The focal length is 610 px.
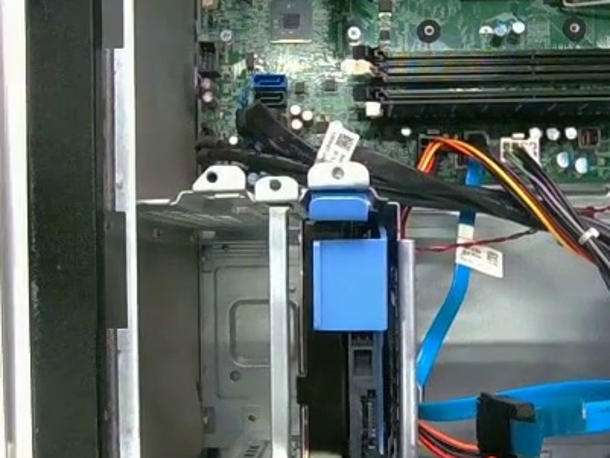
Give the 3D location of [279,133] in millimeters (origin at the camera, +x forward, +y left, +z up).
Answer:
(260, 11, 40)

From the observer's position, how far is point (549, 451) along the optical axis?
1.035 ft

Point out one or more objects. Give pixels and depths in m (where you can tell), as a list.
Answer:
- disk [350,289]: 0.172 m
- light-blue data cable [543,407]

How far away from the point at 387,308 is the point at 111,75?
0.100 m

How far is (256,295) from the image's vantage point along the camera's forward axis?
32.9 centimetres

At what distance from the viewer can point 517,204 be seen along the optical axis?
260 millimetres

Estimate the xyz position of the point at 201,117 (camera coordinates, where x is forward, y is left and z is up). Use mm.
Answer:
(319, 53, 57)

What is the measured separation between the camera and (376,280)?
0.563 ft

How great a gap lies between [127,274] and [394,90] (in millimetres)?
187

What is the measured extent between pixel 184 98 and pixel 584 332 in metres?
0.242

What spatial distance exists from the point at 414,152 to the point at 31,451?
219mm

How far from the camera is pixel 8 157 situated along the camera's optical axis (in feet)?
1.155

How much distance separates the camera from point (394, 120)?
0.309 meters

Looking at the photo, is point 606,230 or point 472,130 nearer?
point 606,230

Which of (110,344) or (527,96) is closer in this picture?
(110,344)

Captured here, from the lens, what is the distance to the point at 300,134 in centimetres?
31.5

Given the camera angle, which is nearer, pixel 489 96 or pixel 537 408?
pixel 537 408

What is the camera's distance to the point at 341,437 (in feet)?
0.574
